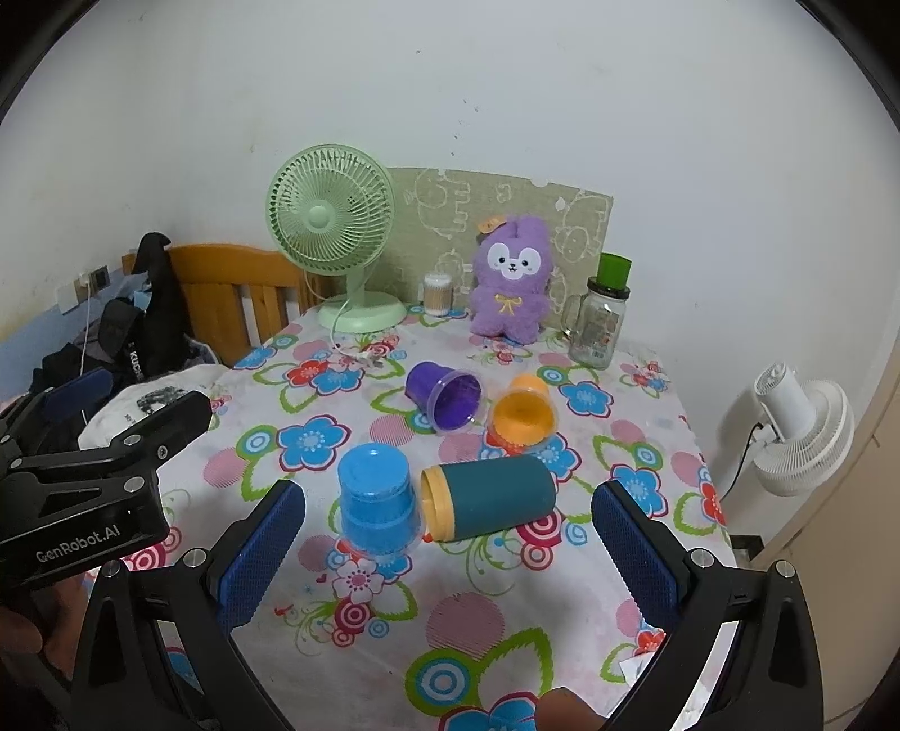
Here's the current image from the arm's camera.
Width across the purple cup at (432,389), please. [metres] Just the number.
0.093
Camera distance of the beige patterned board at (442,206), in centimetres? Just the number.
60.1
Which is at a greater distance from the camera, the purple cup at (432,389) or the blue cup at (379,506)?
purple cup
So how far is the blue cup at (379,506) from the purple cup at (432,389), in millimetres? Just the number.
156
